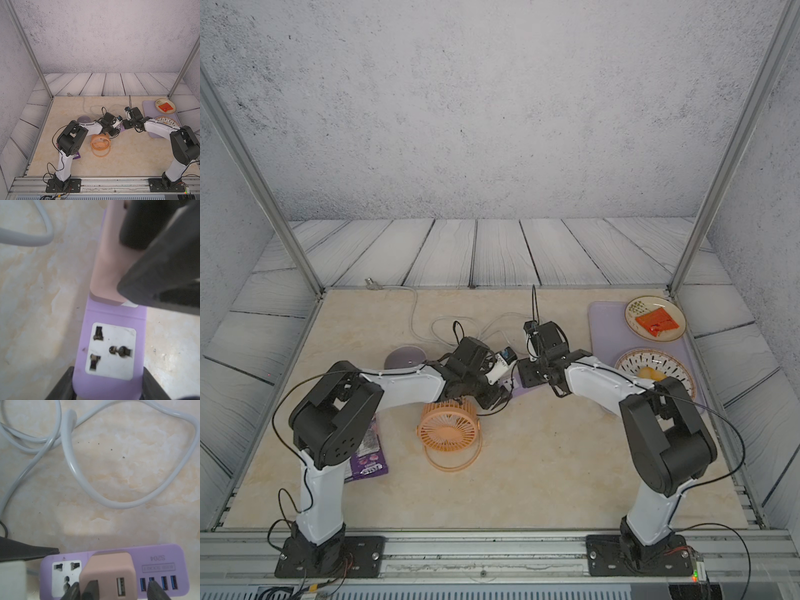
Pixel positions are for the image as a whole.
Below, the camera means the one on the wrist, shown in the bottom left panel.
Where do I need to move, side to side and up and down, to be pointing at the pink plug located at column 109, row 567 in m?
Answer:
0.005 m to the left, then 0.020 m up
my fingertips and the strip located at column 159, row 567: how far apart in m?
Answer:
about 0.046 m
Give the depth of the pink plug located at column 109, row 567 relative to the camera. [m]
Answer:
about 0.082 m
